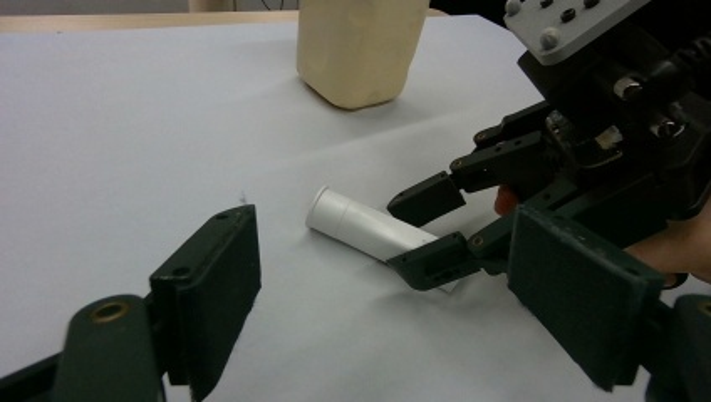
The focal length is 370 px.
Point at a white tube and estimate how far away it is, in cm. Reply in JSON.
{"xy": [376, 233], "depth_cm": 19.8}
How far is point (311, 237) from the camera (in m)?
0.21
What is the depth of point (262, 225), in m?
0.21
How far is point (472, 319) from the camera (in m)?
0.19
